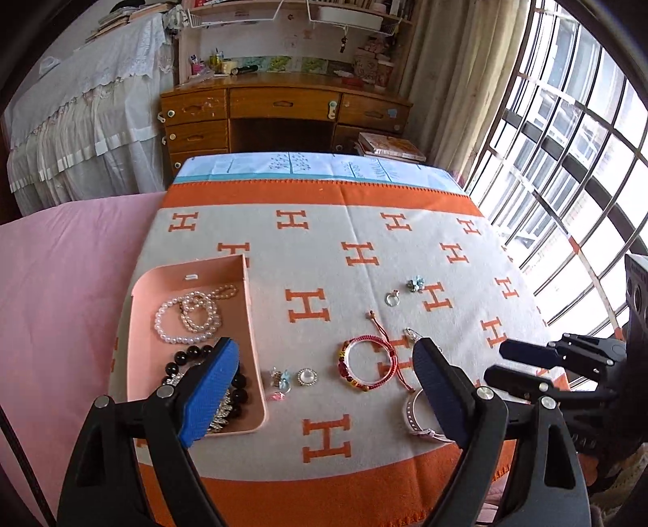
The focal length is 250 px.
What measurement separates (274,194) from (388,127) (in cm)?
92.1

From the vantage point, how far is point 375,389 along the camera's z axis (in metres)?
0.23

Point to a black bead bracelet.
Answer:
(239, 389)

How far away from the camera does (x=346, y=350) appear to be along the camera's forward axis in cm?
25.3

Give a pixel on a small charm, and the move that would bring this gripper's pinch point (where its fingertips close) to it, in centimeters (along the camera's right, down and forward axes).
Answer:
(280,381), offset (-4.0, 6.7, 9.0)

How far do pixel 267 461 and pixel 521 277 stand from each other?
50.8cm

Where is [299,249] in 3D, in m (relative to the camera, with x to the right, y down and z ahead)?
(-0.031, -0.035, 0.336)

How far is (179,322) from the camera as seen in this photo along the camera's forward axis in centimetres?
24.4

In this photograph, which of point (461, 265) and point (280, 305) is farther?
point (461, 265)

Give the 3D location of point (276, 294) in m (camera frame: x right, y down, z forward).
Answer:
(-0.053, 0.023, 0.288)

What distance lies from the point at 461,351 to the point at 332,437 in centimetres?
18.9

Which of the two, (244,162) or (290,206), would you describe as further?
(244,162)

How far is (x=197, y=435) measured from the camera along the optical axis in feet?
0.20

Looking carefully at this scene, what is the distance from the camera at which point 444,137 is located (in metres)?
0.74

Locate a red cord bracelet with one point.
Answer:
(367,367)

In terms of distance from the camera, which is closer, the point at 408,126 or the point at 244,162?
the point at 244,162

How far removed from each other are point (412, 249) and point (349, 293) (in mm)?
139

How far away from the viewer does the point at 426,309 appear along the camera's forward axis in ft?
0.99

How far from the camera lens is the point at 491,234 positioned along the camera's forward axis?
1.434ft

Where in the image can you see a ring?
(392,299)

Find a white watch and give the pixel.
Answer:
[410, 414]

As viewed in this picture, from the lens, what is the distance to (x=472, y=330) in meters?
0.29

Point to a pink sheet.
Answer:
(61, 284)
